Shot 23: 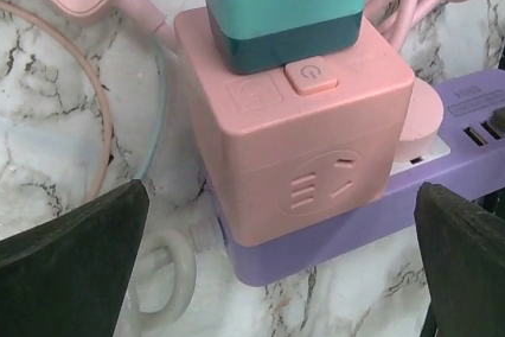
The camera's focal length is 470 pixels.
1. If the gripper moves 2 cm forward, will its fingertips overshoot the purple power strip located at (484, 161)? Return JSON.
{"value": false}
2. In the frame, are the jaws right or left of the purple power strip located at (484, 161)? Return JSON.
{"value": "left"}
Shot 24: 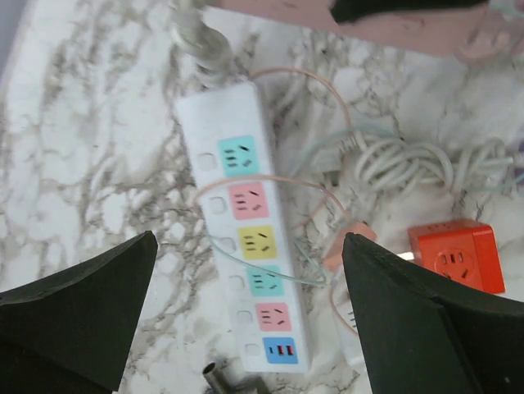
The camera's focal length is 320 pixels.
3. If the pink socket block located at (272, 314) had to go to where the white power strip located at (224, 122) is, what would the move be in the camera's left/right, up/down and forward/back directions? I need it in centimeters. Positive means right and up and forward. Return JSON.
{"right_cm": -4.3, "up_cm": 18.4, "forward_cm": -4.6}
